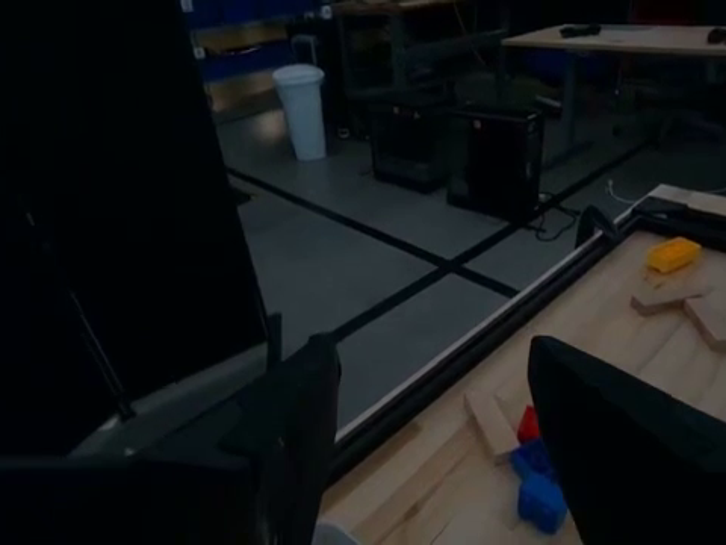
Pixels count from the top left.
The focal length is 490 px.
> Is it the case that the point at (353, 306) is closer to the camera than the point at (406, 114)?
yes
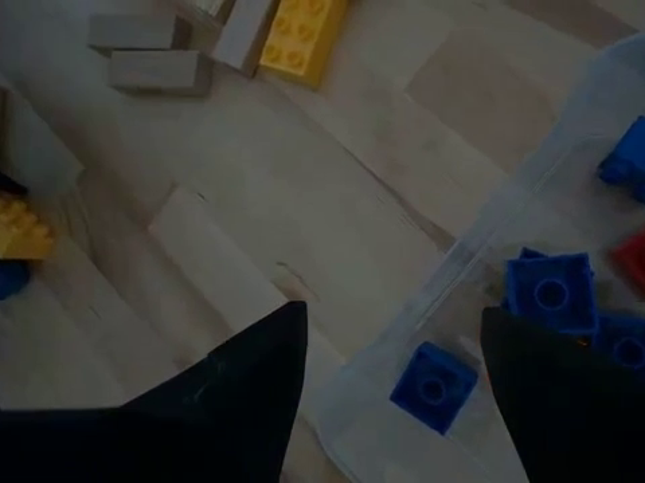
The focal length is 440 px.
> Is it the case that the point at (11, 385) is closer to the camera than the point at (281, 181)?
no
